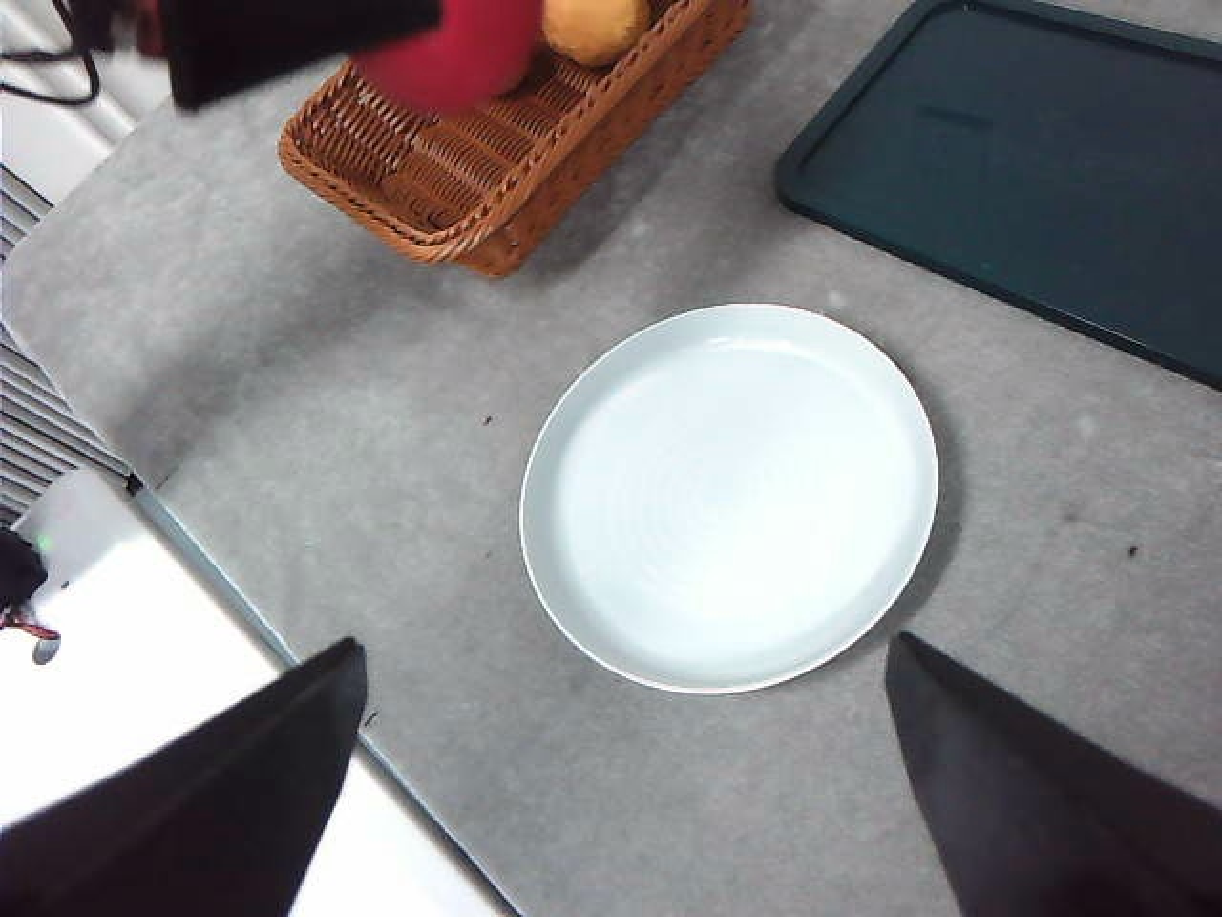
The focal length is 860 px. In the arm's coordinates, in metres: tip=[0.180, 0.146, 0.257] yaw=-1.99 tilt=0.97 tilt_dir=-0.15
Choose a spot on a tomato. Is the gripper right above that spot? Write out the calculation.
Tomato: at (461, 46)
Spot straight below the gripper: (857, 862)
Gap right in the picture ≈ -0.066 m
Gap up in the picture ≈ 0.210 m
Picture right, in the arm's axes = (cos(yaw), sin(yaw)) = (cos(-1.99), sin(-1.99)) = (-0.407, -0.913)
Picture up, in the arm's axes = (-sin(yaw), cos(yaw)) = (0.913, -0.407)
Move = gap right × picture right + gap up × picture up = -0.066 × (-0.407, -0.913) + 0.210 × (0.913, -0.407) = (0.219, -0.025) m
Goal = tip + move = (0.180, 0.146) + (0.219, -0.025) = (0.399, 0.121) m
Distance to move = √(0.219² + (-0.025)²) = 0.220 m
Lined up (within 0.02 m)? 0.220 ≥ 0.02, so no
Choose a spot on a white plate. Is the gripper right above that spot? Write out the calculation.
White plate: at (594, 575)
Spot straight below the gripper: (857, 862)
Gap right in the picture ≈ -0.100 m
Gap up in the picture ≈ 0.119 m
Picture right, in the arm's axes = (cos(yaw), sin(yaw)) = (cos(-1.99), sin(-1.99)) = (-0.407, -0.913)
Picture up, in the arm's axes = (-sin(yaw), cos(yaw)) = (0.913, -0.407)
Move = gap right × picture right + gap up × picture up = -0.100 × (-0.407, -0.913) + 0.119 × (0.913, -0.407) = (0.149, 0.043) m
Goal = tip + move = (0.180, 0.146) + (0.149, 0.043) = (0.329, 0.189) m
Distance to move = √(0.149² + 0.043²) = 0.155 m
Lined up (within 0.02 m)? 0.155 ≥ 0.02, so no
